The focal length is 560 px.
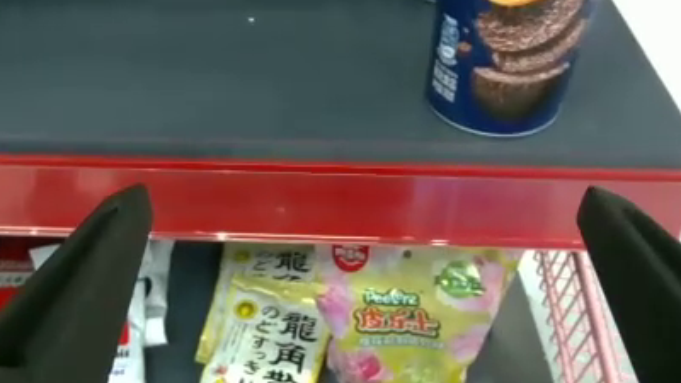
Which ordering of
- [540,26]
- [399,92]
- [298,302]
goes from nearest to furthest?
[540,26]
[399,92]
[298,302]

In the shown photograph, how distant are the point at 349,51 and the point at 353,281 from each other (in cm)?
25.3

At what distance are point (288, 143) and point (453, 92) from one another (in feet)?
0.258

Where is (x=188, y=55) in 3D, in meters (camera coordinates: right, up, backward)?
(-0.088, 0.078, -0.320)

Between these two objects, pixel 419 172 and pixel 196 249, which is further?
pixel 196 249

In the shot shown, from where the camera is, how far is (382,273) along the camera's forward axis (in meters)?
0.507

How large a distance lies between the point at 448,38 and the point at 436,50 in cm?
1.3

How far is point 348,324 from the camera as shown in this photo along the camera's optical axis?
1.745 ft

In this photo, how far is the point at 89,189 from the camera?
261 mm

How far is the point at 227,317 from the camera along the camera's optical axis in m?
0.633

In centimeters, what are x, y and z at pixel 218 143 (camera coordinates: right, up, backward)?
(-5.7, 2.2, -25.9)

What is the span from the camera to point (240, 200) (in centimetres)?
26.2

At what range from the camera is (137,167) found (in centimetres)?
25.8

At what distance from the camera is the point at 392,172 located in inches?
10.15

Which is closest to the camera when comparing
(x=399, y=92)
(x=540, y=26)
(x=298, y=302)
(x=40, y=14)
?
(x=540, y=26)

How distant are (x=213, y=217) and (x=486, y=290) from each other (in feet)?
0.981

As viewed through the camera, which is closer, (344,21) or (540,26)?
(540,26)

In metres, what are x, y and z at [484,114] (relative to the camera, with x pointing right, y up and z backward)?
(0.065, 0.034, -0.257)

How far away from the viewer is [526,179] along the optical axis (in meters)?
0.259

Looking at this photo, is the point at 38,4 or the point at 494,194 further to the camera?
the point at 38,4

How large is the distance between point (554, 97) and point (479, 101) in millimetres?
35

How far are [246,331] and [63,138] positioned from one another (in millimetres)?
404

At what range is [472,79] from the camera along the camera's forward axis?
248 mm
